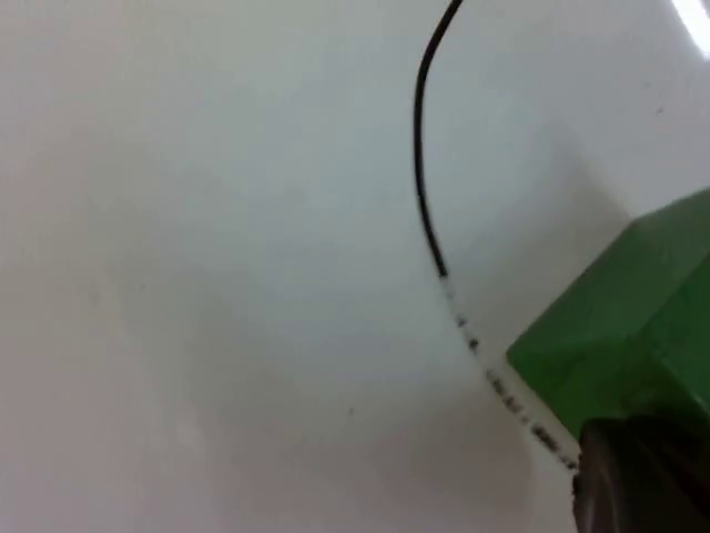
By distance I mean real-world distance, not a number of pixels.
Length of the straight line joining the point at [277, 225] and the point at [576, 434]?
Approx. 3.2 inches
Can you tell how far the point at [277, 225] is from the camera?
Approx. 6.3 inches
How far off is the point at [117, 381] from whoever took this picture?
Approx. 5.7 inches
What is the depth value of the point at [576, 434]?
Approx. 5.8 inches
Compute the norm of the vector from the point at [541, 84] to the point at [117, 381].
Approx. 5.1 inches
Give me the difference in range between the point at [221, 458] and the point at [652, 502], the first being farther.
Approx. 2.3 inches
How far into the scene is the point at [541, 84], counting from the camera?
Approx. 7.1 inches
